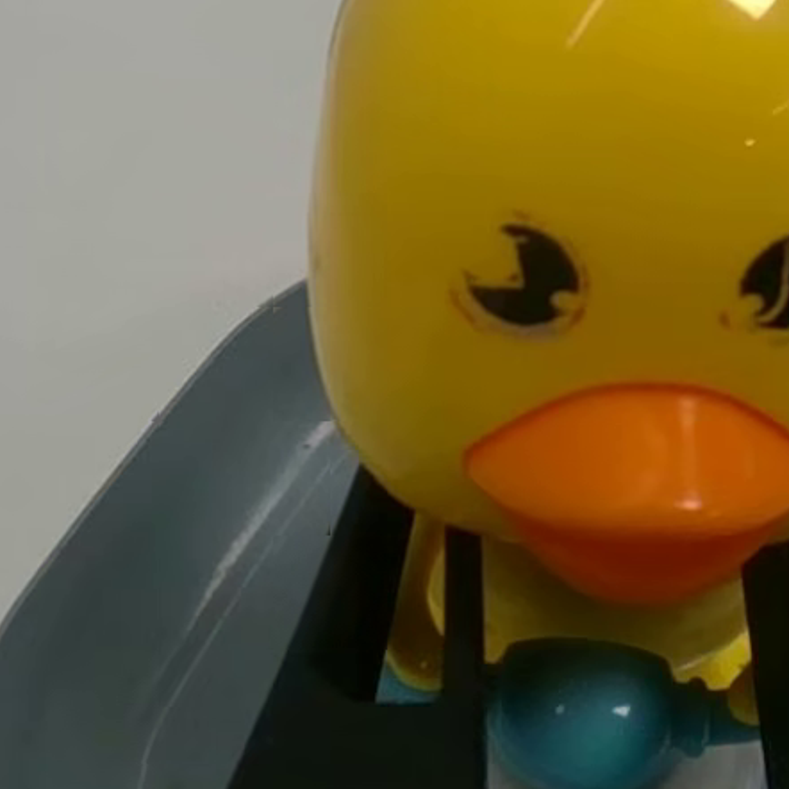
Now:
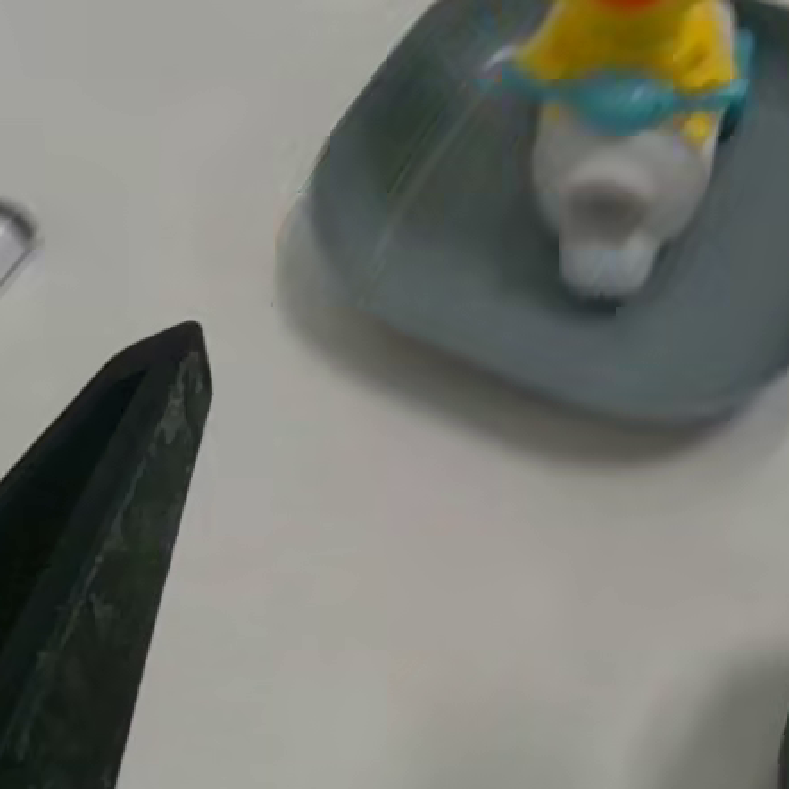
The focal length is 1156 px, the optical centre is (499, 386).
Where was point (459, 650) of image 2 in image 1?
out of view
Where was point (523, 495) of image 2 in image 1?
out of view
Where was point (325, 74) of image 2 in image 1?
[80, 410]
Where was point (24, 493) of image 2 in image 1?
on the gripper
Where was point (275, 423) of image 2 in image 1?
out of view
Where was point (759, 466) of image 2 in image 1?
out of view
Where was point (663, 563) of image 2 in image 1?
out of view
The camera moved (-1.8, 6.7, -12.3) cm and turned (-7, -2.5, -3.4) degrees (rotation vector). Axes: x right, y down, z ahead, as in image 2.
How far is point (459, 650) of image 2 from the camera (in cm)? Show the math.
In image 1: out of view, so can't triangulate
Depth by eye ≈ 25.0 cm
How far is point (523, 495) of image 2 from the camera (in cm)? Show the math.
In image 1: out of view, so can't triangulate
Depth by eye ≈ 26.8 cm
